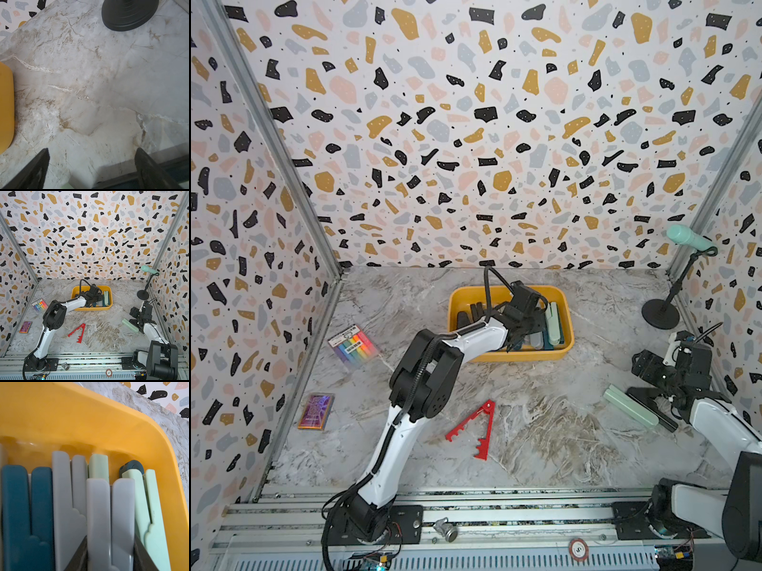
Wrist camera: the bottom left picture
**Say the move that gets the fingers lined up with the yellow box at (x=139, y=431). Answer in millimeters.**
36mm to the right; 80mm up

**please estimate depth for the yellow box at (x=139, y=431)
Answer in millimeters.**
124mm

